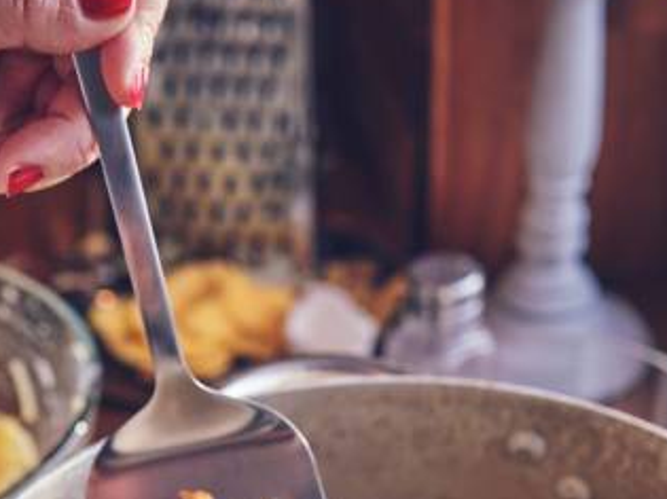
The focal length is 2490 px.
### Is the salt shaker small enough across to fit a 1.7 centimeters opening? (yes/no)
no

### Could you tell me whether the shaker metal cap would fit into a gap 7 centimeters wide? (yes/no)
yes

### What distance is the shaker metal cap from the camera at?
110.0 centimeters

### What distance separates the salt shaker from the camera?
110.8 centimeters

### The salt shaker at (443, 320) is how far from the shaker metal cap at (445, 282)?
1.8 centimeters

